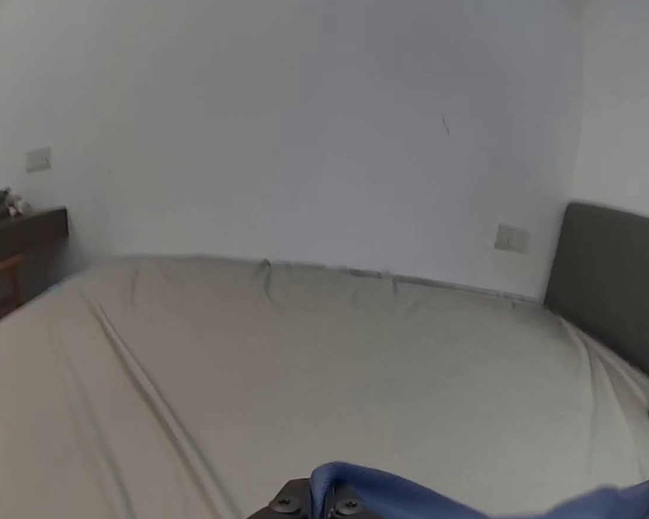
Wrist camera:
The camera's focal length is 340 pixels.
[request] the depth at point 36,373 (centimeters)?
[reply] 47.8 cm
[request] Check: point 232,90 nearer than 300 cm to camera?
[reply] yes
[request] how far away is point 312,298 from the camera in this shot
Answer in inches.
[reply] 40.2 in
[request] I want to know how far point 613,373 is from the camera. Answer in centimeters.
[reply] 73.6 cm
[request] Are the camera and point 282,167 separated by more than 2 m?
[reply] no
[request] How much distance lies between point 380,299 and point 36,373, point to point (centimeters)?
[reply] 96.9 cm
